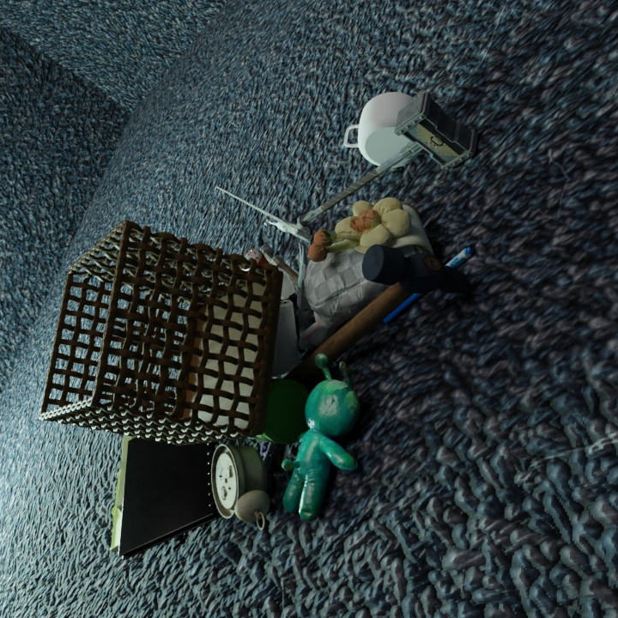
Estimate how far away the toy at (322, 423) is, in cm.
92.5
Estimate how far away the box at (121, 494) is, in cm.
135.8
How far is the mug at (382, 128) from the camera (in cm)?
113.6
